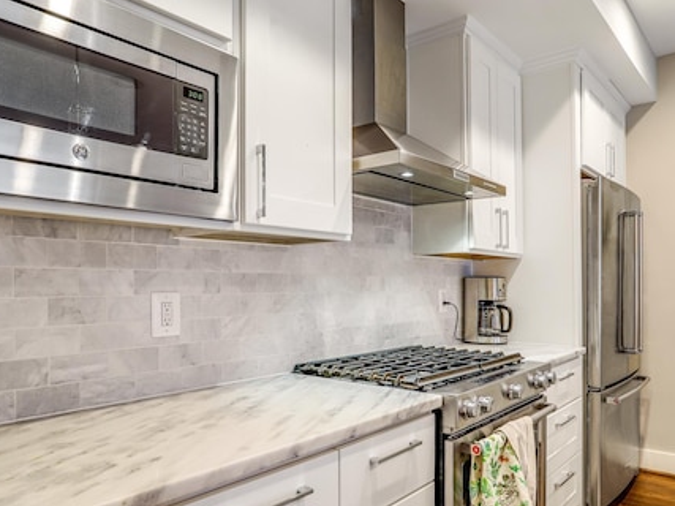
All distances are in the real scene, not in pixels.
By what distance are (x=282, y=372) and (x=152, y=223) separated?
83cm

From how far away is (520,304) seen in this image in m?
2.85

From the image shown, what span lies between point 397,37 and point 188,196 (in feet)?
4.58

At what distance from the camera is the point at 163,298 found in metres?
1.58

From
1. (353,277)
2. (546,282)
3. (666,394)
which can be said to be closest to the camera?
(353,277)

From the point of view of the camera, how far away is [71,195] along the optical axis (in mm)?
1113

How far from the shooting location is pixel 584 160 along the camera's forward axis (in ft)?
9.21

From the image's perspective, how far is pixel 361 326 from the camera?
88.9 inches

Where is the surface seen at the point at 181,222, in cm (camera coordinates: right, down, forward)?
(-39, -7, 132)

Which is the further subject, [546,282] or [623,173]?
[623,173]

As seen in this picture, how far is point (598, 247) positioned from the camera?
2.64m

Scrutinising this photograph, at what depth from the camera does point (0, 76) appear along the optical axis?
1.04m

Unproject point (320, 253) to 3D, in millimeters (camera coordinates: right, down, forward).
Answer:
(-65, 8, 2094)

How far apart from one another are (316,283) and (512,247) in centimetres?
127

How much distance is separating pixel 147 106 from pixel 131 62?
96 millimetres

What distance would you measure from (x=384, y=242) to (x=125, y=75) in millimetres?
1436

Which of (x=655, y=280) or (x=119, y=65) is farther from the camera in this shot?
(x=655, y=280)

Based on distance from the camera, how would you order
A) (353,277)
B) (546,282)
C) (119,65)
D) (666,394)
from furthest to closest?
(666,394) → (546,282) → (353,277) → (119,65)

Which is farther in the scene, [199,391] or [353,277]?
[353,277]

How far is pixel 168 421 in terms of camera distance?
1250 millimetres

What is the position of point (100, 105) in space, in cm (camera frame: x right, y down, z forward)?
(-51, -32, 118)

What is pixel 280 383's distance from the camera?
172 cm

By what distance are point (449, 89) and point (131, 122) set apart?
66.0 inches
